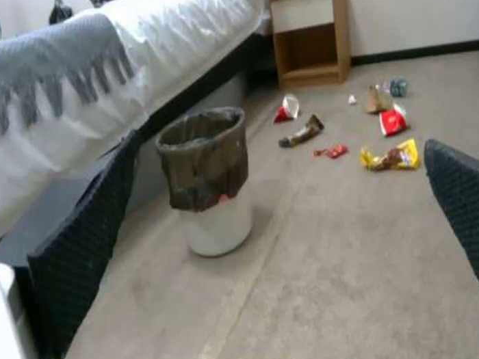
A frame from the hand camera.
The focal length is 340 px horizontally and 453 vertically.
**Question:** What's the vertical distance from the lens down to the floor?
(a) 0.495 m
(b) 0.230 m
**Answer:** (a) 0.495 m

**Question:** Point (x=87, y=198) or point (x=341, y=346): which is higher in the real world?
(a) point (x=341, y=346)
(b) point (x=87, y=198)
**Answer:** (b) point (x=87, y=198)

